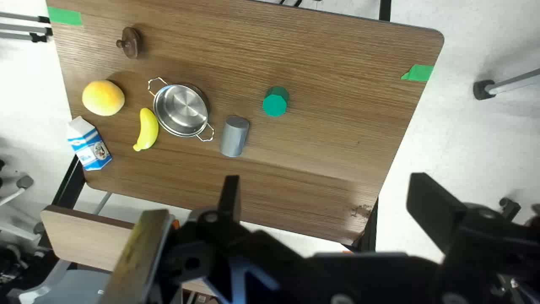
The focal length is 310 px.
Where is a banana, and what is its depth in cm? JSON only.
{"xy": [149, 120], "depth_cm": 57.7}
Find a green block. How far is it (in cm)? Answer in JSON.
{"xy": [274, 102], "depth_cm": 48.5}
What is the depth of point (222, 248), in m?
0.099
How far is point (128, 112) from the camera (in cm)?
59.3
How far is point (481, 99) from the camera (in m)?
1.153
